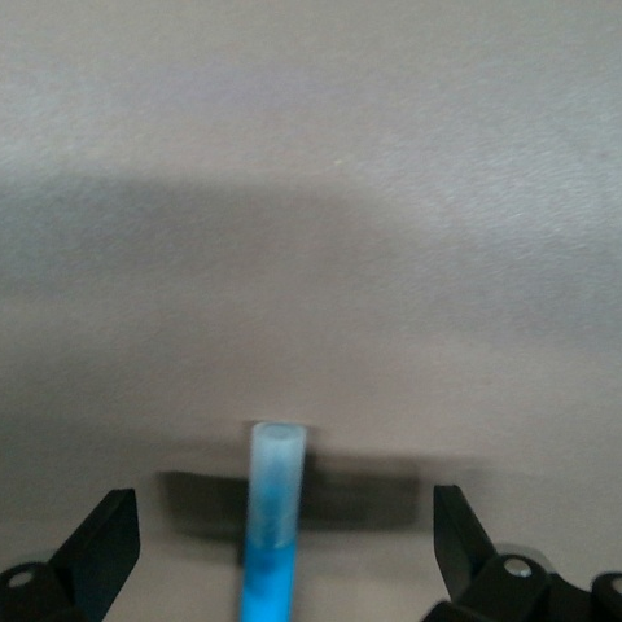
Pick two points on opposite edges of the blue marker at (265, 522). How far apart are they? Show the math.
True size ≈ 1.4 cm
Endpoints: (248, 521), (296, 524)
Apparent size = √((296 - 248)² + (524 - 521)²) = 48 px
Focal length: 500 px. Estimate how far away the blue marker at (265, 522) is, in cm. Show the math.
Distance = focal length · true size / apparent size = 500 · 1.4 / 48 = 14.6 cm
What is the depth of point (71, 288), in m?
0.145
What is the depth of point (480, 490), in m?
0.155
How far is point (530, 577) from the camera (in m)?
0.100
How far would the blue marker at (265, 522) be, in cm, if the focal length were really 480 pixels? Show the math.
Distance = focal length · true size / apparent size = 480 · 1.4 / 48 = 14.0 cm
